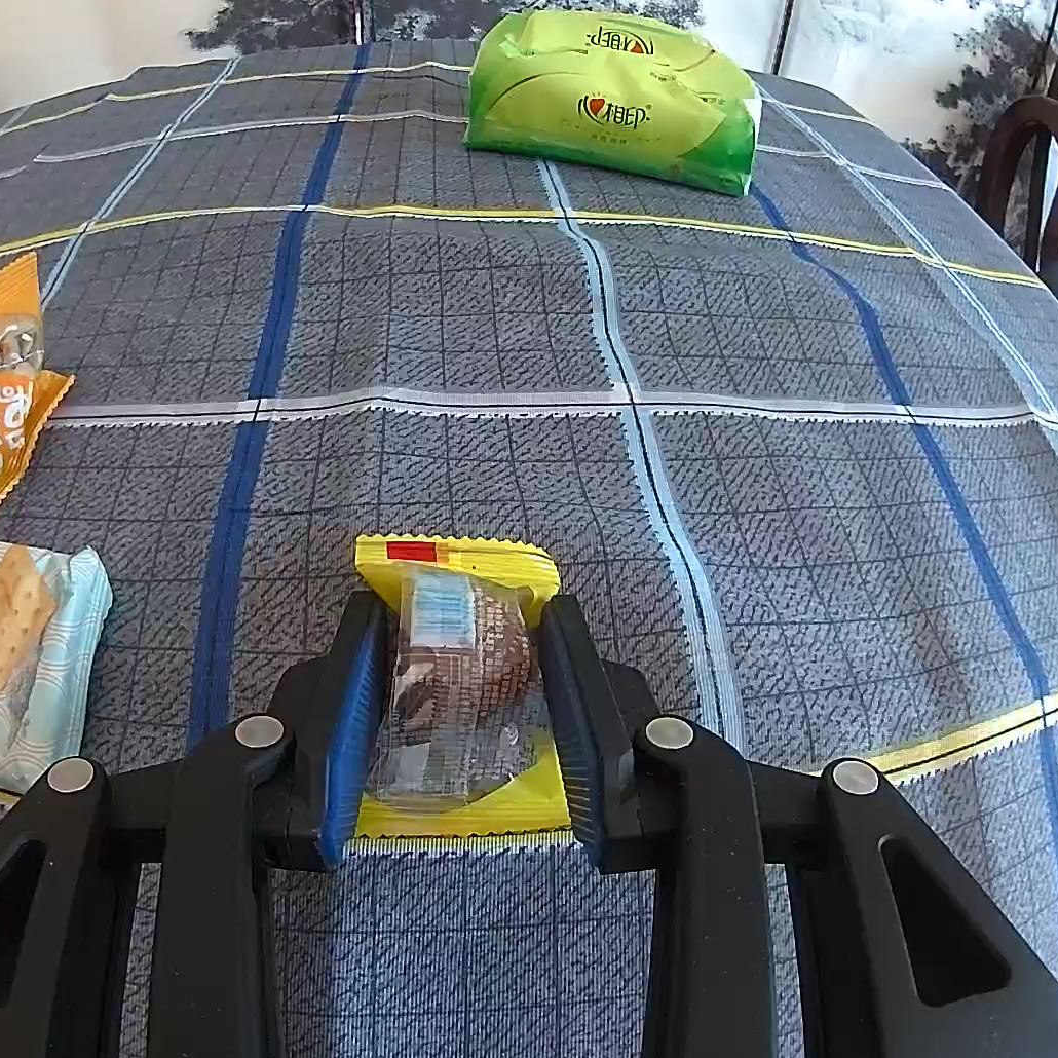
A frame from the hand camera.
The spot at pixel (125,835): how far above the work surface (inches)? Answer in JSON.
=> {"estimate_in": 1.7}
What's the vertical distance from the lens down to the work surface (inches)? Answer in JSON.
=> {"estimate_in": 4.9}
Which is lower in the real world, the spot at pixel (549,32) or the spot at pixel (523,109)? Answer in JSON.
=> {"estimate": "spot at pixel (523,109)"}
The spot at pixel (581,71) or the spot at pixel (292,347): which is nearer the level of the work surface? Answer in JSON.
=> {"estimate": "spot at pixel (292,347)"}
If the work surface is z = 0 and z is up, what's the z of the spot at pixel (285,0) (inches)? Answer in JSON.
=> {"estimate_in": 0.9}
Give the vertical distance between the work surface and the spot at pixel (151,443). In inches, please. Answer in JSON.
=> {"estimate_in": 0.0}
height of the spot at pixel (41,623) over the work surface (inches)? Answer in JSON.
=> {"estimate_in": 0.6}
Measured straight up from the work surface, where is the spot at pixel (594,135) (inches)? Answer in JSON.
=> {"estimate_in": 0.8}
